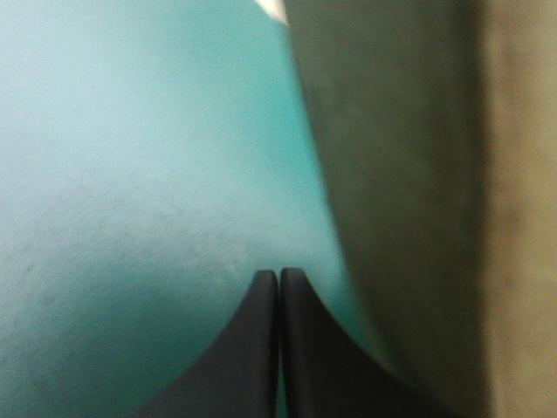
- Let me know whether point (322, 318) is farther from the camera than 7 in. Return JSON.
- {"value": false}
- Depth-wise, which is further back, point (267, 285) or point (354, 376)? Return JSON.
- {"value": "point (267, 285)"}
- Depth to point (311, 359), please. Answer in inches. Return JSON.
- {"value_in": 3.0}
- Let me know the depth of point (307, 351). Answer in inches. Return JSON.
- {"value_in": 3.1}
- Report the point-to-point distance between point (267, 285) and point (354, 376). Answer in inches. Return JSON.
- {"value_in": 1.6}
